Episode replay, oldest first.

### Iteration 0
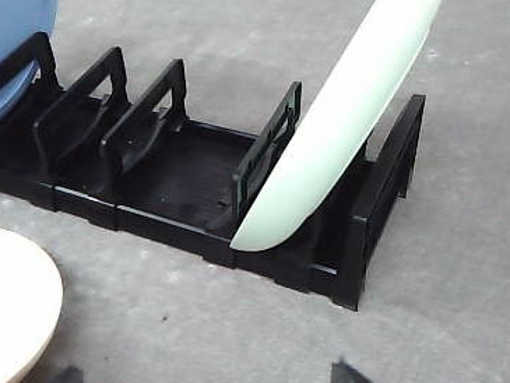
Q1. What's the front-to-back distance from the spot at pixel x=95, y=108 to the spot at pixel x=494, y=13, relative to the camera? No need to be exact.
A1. 4 inches.

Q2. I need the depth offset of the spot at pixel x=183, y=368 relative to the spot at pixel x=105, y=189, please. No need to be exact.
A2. -3 inches.

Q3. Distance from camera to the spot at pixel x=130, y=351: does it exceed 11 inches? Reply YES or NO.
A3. YES.


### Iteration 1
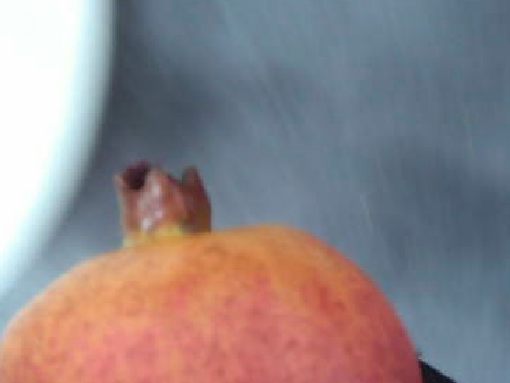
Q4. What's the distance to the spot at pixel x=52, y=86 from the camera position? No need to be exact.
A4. 7 inches.

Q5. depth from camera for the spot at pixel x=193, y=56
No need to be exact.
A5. 7 inches.


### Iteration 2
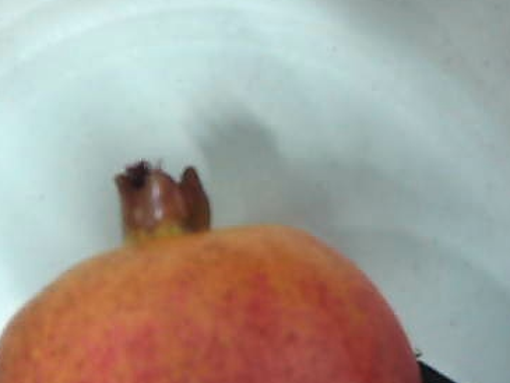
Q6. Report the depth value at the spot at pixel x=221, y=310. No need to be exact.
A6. 3 inches.

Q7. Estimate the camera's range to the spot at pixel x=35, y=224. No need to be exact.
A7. 6 inches.

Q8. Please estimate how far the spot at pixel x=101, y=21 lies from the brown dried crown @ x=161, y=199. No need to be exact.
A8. 2 inches.


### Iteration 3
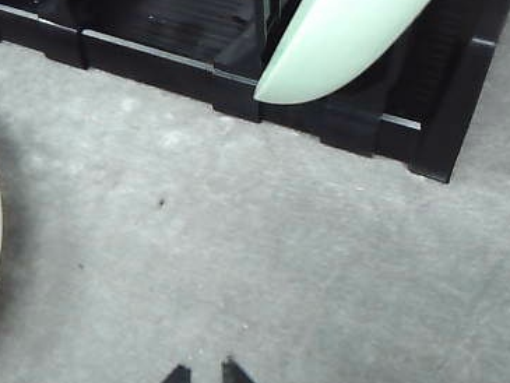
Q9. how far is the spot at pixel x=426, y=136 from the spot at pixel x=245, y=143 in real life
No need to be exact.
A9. 3 inches.

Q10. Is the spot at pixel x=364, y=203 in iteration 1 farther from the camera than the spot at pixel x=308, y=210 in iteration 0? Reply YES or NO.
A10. NO.

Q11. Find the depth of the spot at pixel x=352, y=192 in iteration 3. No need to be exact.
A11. 10 inches.

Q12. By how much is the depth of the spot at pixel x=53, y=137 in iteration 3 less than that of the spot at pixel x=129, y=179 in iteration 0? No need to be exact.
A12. 6 inches.

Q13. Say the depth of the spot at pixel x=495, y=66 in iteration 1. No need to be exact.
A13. 7 inches.

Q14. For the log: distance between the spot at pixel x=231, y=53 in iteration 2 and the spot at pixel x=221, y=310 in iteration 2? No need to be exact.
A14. 3 inches.

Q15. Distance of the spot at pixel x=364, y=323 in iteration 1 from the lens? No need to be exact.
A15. 4 inches.

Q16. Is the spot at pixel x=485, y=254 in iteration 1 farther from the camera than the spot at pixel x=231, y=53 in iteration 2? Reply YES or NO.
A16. YES.

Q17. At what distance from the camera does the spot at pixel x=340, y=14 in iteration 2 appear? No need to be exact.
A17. 5 inches.

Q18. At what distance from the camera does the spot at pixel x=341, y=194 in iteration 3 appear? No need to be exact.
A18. 10 inches.

